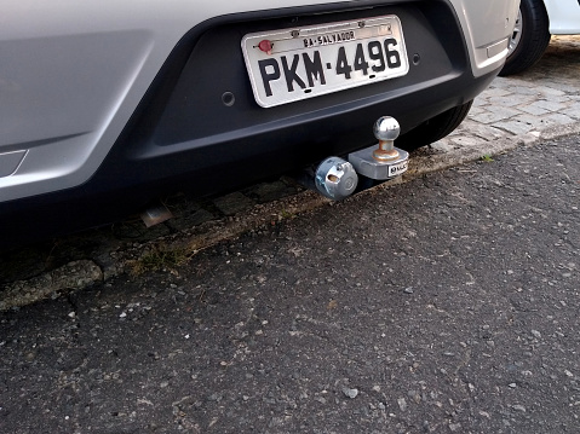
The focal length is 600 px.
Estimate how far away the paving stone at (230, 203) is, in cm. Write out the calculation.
Edge pixels: (216, 209), (249, 197)
Physical size ~ 13.6 cm
Size in the image = sqrt((249 - 216)**2 + (209 - 197)**2) = 35 px
Distance from the camera = focal length * physical size / size in the image = 600 * 13.6 / 35 = 233.1 cm
